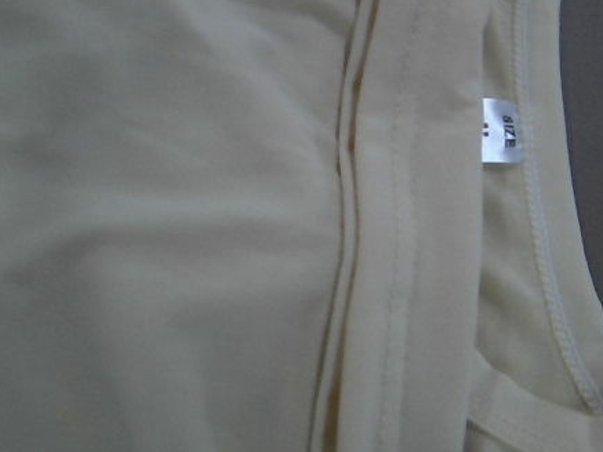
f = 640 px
Operator: Tell me the distance between the surface at (251,130) and the surface at (8,101). (Unit: centimetres)
Robot: 5.9
Operator: Work out how far the surface at (404,11) is from the surface at (169,341). (Unit: centimetres)
Robot: 11.3
Operator: How much distance lies between the surface at (554,392) and the surface at (351,240), point to point, in centimetres?
Robot: 7.1
